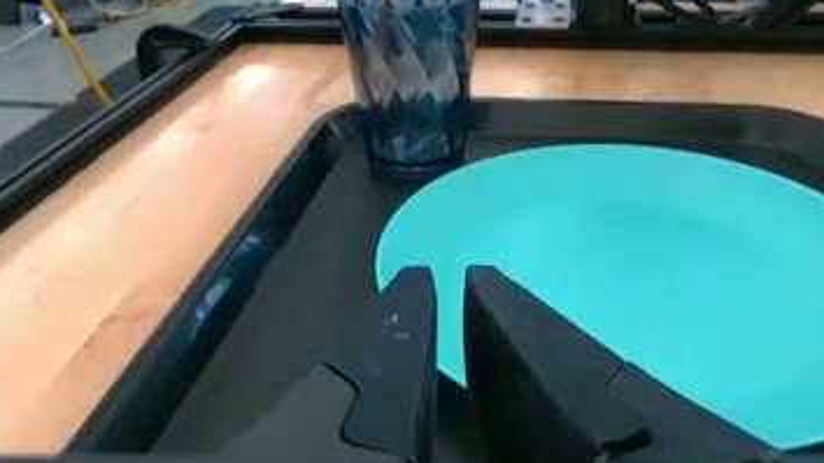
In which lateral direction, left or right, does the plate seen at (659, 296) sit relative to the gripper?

Right.

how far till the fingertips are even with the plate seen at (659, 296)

The plate seen at (659, 296): 9.0 in.

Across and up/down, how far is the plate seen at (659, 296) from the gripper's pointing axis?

Shift 4.8 in right and 5.0 in down.

